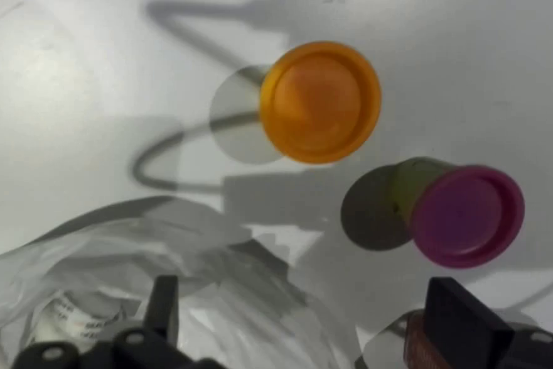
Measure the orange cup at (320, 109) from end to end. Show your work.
Physical size: about 4.9 cm
Opposite edges: (320, 41), (320, 163)
Apparent size = 163 - 41 = 122 px
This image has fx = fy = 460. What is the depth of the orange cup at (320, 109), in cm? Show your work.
Depth = focal length * physical size / apparent size = 460 * 4.9 / 122 = 18.5 cm
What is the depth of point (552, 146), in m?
0.259
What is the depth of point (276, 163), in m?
0.257
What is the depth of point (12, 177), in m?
0.254
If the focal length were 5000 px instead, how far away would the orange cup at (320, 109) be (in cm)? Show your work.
Depth = focal length * physical size / apparent size = 5000 * 4.9 / 122 = 200.8 cm
